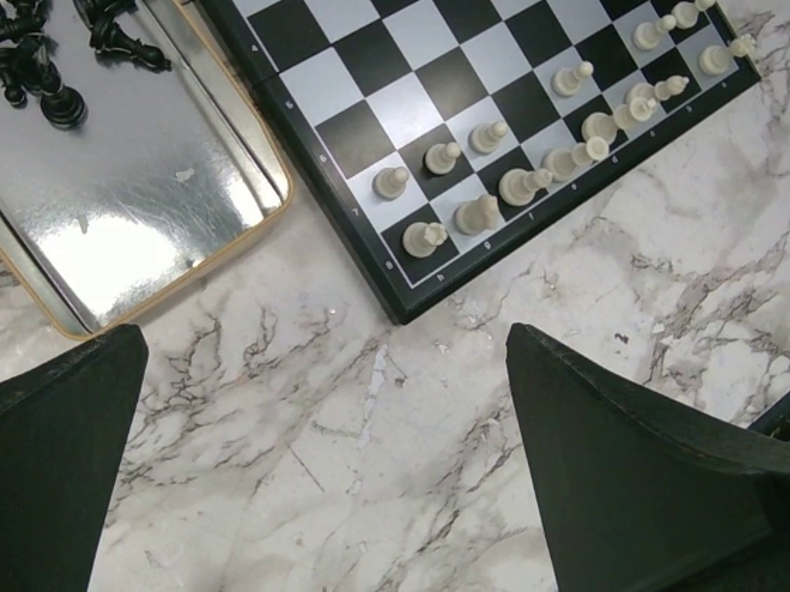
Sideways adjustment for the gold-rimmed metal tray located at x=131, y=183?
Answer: Left: 0.101 m.
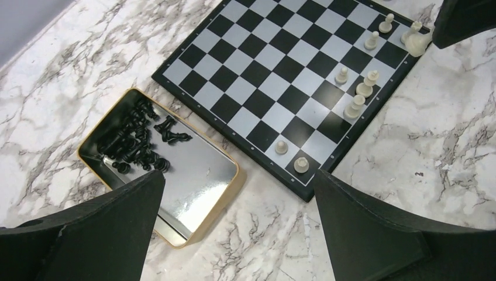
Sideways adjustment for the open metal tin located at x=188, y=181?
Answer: Left: 0.074 m.
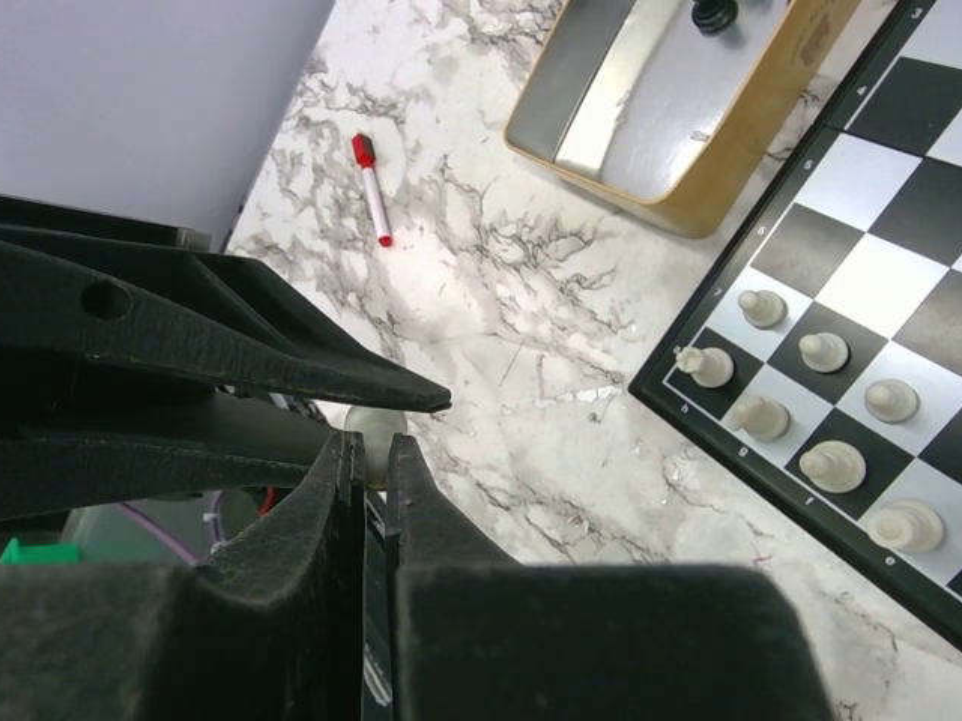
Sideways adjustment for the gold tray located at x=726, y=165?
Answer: Right: 0.151 m.
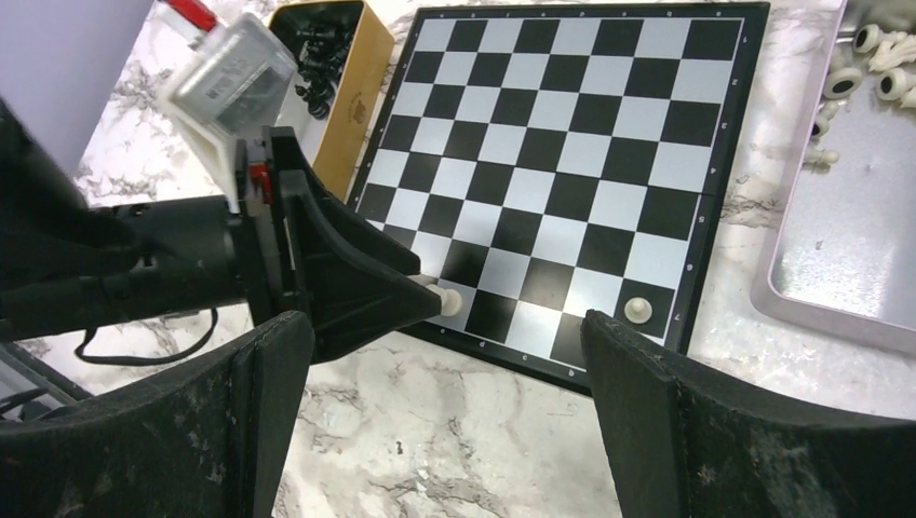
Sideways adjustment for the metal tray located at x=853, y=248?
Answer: Right: 0.234 m.
